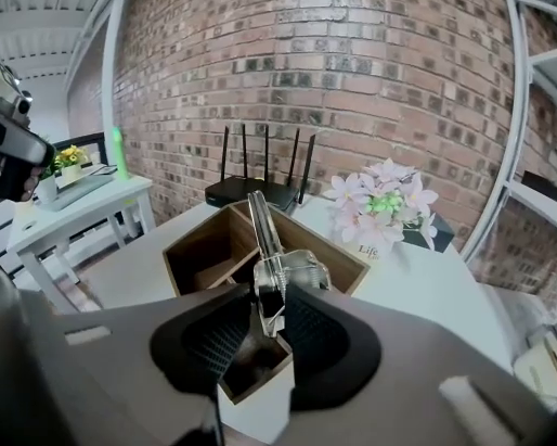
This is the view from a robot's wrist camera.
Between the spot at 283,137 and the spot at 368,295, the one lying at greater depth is the spot at 283,137.
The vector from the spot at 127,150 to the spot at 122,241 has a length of 82.0cm.
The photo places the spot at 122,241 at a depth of 114.8cm.
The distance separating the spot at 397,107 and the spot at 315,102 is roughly 25.4cm.
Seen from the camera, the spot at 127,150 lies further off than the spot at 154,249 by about 71.2cm.
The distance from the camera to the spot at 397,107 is 35.8cm.
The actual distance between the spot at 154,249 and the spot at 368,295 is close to 41.4cm.
